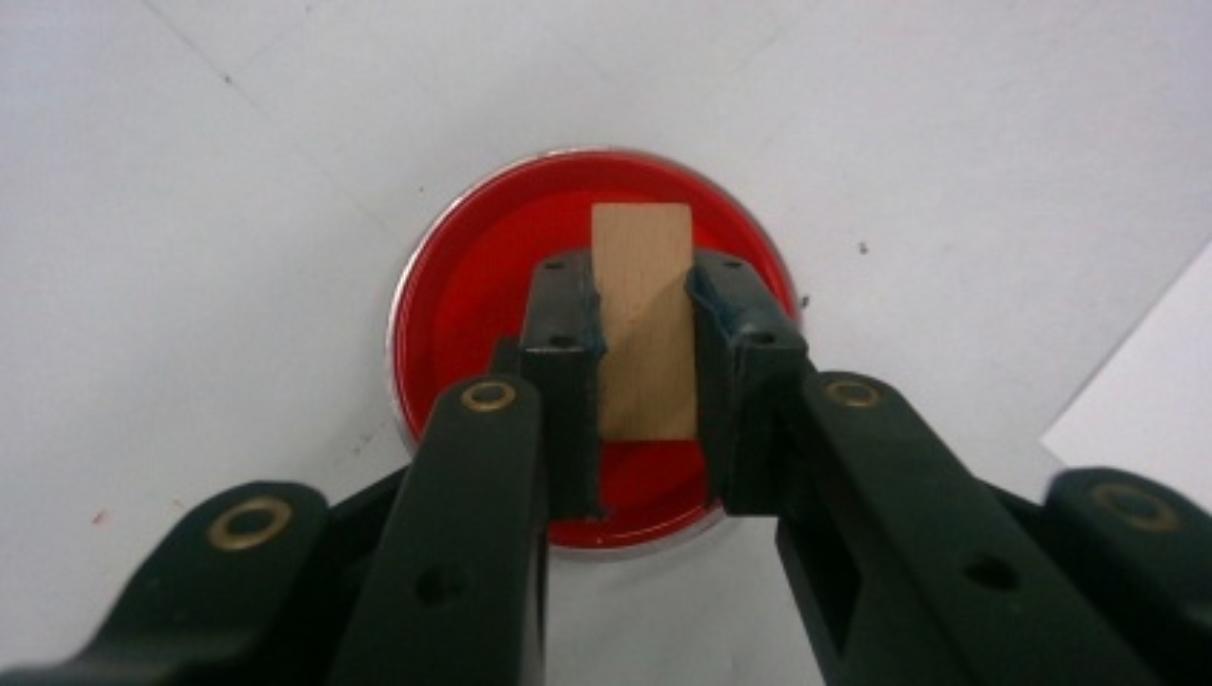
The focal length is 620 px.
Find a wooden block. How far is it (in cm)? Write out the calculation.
Location: (641, 232)
Edge pixels: (640, 203), (647, 437)
Size in pixels = sqrt((647 - 640)**2 + (437 - 203)**2) = 234 px
Actual size ~ 3.8 cm
Distance = focal length * actual size / size in pixels = 620 * 3.8 / 234 = 10.1 cm
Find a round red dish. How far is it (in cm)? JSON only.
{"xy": [515, 221], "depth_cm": 12.2}
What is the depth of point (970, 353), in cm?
13.1
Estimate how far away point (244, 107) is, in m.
0.138
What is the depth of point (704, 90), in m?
0.140
